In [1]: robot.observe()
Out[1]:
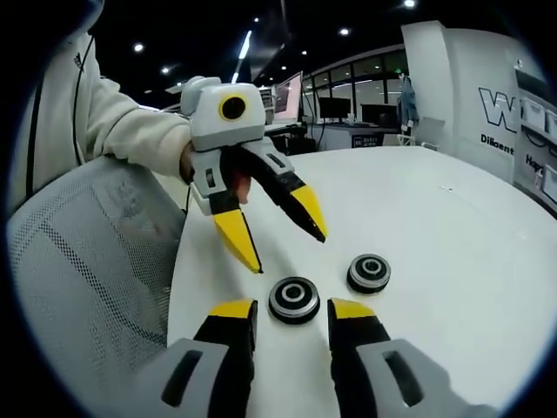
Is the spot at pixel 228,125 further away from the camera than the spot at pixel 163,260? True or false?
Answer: False.
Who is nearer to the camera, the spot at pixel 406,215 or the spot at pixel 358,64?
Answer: The spot at pixel 406,215.
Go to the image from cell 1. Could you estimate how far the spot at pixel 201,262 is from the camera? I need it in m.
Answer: 0.214 meters.
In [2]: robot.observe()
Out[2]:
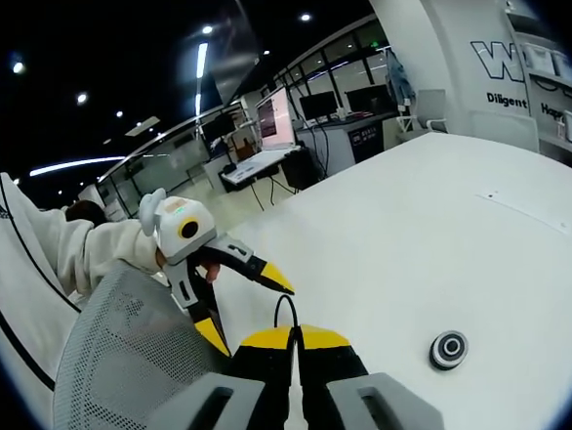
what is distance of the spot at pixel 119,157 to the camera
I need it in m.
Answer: 4.099 meters.
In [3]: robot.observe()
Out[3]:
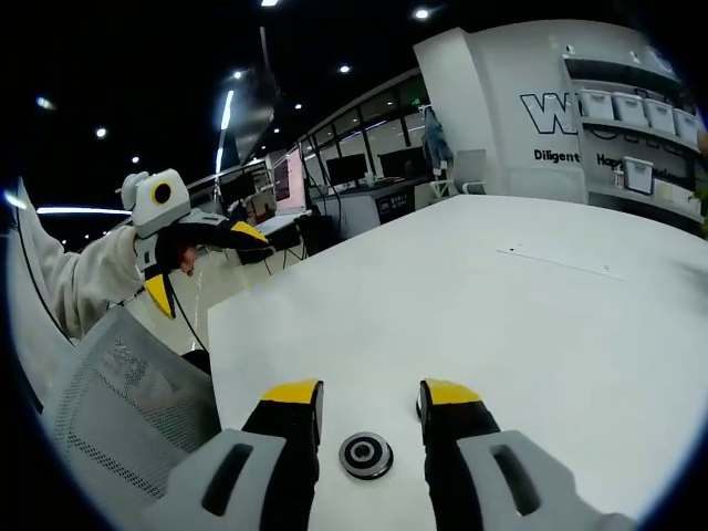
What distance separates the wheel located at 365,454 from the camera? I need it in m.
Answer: 0.145 meters.
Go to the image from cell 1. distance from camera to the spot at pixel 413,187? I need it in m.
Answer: 0.350 meters.
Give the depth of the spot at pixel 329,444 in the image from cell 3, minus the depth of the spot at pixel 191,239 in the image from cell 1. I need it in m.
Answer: -0.085 meters.
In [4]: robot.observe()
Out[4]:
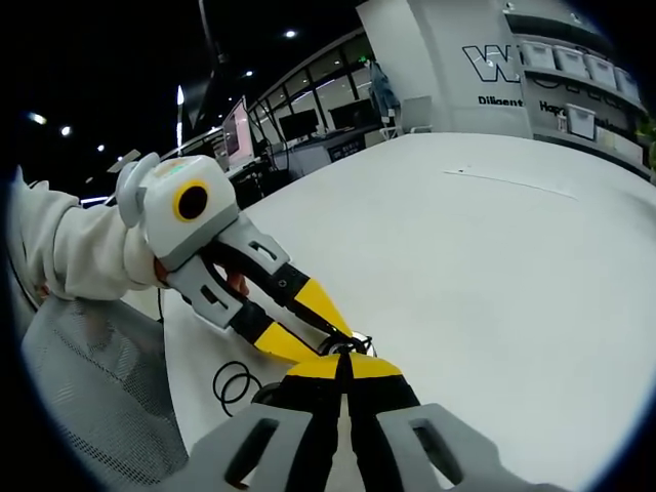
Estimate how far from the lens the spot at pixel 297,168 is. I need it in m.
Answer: 2.402 meters.
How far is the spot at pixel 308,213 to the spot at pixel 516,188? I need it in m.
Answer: 0.387 meters.
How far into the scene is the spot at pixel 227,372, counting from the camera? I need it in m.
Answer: 0.158 meters.
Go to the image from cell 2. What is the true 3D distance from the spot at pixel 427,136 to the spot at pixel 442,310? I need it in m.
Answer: 0.947 meters.
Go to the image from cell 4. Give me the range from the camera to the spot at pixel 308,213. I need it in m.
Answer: 0.401 meters.
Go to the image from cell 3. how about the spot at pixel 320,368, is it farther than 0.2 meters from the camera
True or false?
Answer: True.
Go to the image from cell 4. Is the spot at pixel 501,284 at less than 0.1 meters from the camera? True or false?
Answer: False.
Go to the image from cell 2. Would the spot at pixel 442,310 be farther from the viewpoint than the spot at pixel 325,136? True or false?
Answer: False.
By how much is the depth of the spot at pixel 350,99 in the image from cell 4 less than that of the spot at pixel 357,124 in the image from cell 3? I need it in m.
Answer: 0.766 meters.
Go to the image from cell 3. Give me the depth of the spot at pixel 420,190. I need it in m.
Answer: 2.351 meters.
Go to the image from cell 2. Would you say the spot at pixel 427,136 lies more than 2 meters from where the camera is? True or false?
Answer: False.
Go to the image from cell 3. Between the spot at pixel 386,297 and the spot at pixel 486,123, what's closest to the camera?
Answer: The spot at pixel 386,297.
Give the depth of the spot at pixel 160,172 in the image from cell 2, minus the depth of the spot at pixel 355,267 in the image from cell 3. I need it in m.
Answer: 4.220 meters.
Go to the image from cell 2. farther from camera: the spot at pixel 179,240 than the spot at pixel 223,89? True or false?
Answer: False.
